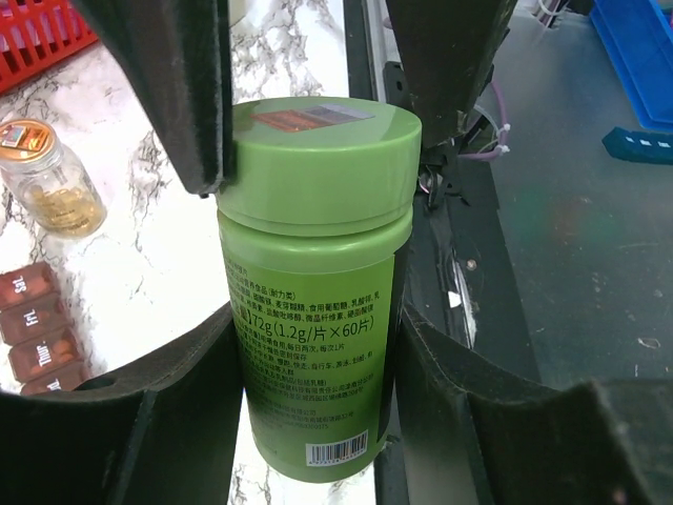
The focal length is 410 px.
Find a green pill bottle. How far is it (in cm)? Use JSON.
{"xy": [313, 216], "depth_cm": 7.9}
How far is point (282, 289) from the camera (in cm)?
9.0
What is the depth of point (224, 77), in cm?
6.7
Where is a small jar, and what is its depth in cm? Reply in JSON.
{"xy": [45, 176], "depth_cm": 28.0}
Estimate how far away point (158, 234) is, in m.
0.36
